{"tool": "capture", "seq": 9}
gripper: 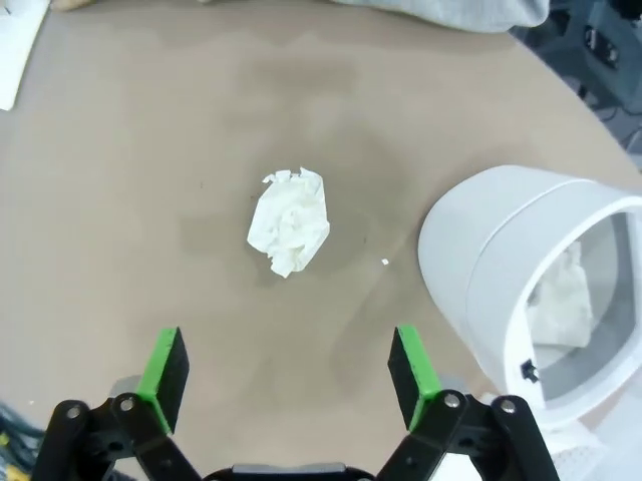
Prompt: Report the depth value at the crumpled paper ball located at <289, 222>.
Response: around 23.7 cm

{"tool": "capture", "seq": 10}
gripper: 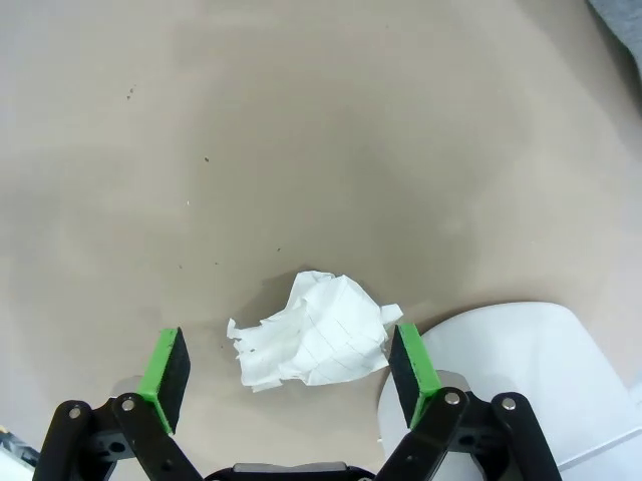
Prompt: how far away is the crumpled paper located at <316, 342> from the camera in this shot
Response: around 14.6 cm

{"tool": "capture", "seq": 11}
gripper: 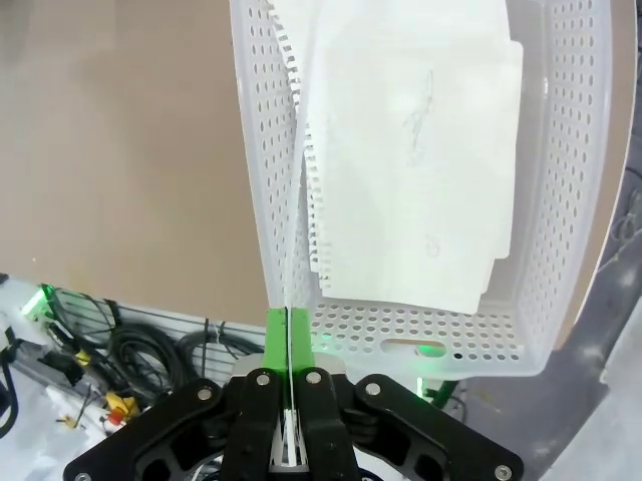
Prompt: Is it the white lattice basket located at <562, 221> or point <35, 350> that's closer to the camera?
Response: the white lattice basket located at <562, 221>

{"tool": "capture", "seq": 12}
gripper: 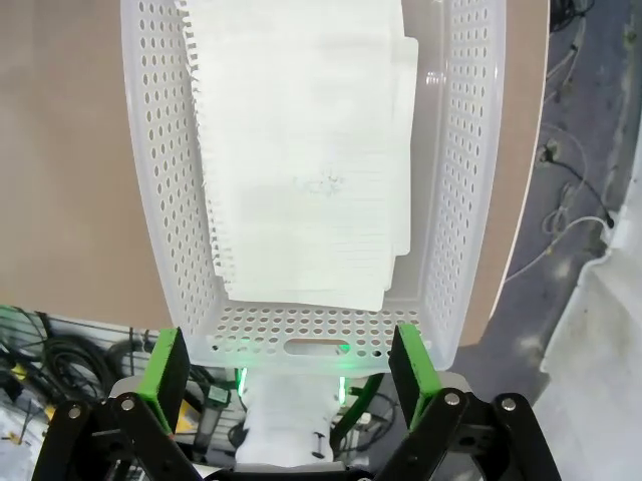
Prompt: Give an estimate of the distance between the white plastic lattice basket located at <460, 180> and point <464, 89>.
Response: around 6.1 cm

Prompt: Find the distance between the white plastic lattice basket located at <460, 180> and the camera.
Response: around 22.9 cm

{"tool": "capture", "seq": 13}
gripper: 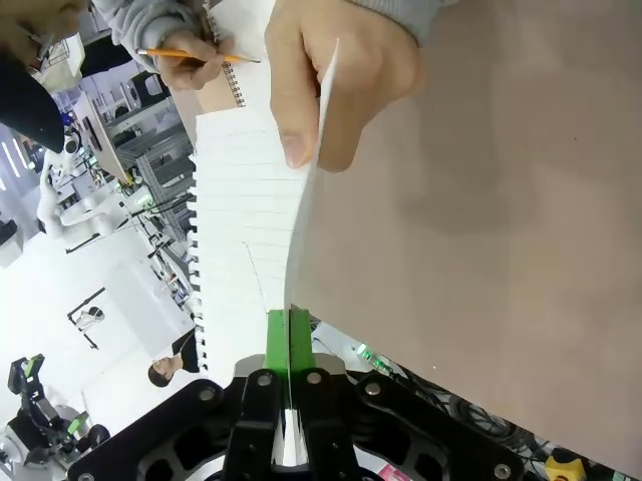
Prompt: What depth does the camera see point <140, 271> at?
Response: around 215.3 cm

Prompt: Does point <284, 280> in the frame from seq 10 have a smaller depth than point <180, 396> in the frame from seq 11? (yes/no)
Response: no

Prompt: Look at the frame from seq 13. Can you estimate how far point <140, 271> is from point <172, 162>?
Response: around 71.9 cm

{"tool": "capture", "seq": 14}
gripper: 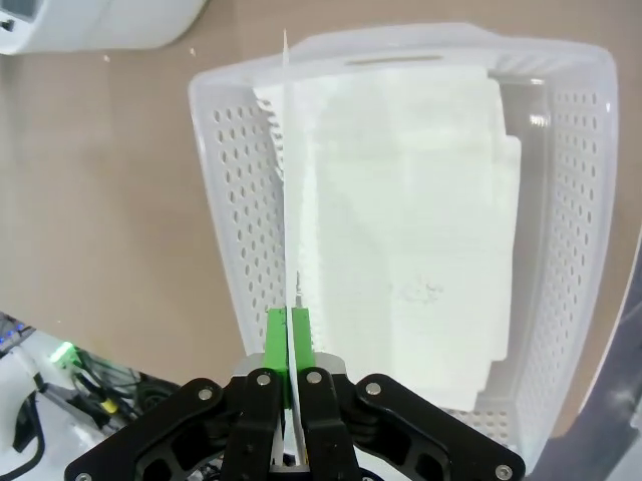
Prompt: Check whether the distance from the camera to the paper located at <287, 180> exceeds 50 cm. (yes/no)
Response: no

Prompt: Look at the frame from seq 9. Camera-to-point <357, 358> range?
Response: around 30.1 cm

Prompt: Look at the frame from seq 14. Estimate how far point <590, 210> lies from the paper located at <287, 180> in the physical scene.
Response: around 18.9 cm

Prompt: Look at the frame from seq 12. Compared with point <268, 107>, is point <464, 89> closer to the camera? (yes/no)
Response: yes

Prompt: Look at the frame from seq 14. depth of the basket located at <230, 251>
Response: around 21.1 cm

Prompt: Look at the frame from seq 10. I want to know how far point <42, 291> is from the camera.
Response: around 14.7 cm

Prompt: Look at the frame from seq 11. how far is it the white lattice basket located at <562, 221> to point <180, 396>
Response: around 24.3 cm

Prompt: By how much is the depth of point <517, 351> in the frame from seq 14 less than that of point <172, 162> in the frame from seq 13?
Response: 178.1 cm

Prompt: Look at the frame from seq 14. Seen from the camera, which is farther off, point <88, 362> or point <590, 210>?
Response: point <88, 362>

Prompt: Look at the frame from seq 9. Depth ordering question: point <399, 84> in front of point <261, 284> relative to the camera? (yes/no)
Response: yes

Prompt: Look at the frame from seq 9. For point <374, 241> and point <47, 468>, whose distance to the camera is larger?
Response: point <374, 241>

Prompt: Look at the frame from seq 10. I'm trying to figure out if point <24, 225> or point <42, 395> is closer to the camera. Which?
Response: point <24, 225>

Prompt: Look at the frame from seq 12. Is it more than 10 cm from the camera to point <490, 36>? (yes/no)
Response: yes

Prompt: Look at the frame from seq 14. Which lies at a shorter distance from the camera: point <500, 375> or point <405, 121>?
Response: point <405, 121>

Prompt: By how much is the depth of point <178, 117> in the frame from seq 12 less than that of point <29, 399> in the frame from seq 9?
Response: 6.9 cm

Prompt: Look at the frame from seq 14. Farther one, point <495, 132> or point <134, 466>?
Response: point <495, 132>

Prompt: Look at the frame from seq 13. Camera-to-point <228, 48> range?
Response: around 38.7 cm

